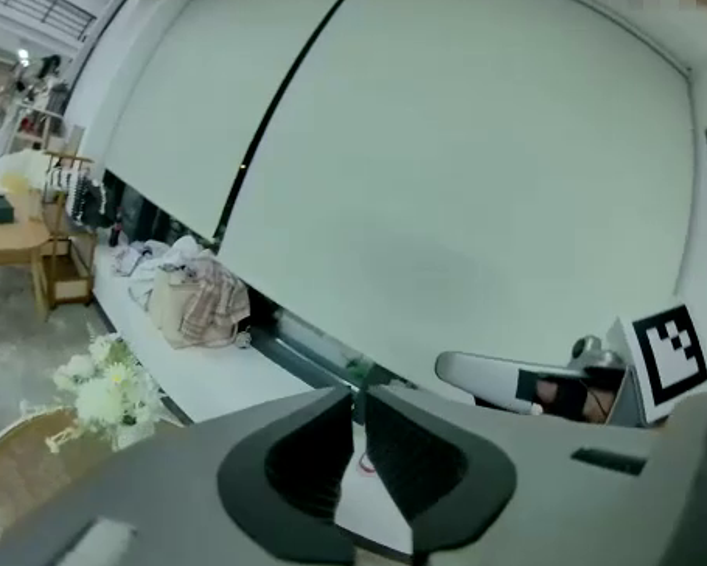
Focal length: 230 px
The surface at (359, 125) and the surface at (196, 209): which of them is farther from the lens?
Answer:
Looks like the surface at (196, 209).
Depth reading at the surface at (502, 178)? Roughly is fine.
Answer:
I'd estimate 62 centimeters.
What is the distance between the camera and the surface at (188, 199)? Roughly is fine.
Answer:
97 centimeters, roughly.
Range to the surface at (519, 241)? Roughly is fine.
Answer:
It's about 62 centimeters away.
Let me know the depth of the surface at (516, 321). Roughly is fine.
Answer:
64 centimeters from the camera.
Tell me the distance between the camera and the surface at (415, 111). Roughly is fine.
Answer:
Estimated at 67 centimeters.
